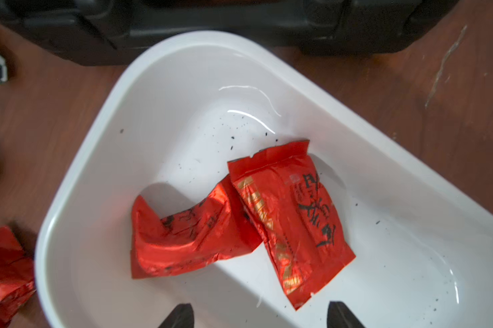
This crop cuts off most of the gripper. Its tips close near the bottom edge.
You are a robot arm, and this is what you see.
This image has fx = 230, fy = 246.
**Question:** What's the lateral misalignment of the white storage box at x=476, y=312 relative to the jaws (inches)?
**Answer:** Approximately 5.7 in right.

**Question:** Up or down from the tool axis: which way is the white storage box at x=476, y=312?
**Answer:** It's down.

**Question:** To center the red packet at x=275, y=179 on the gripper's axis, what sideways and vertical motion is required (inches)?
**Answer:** It's 0.3 in right and 1.3 in up.

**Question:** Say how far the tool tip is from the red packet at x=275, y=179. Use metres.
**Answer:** Roughly 0.068 m.

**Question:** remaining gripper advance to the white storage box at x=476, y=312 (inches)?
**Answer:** 1.6 in in the pointing direction.

